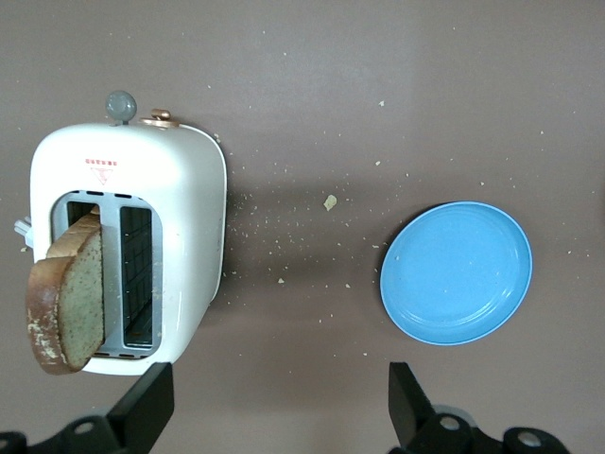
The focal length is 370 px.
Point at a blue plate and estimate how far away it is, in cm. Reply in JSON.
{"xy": [457, 273], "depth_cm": 48.7}
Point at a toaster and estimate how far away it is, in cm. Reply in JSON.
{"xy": [152, 174], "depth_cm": 28.3}
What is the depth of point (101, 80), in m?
0.41
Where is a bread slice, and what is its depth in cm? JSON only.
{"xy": [63, 300], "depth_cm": 25.0}
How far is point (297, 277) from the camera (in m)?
0.48
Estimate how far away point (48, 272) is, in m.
0.25
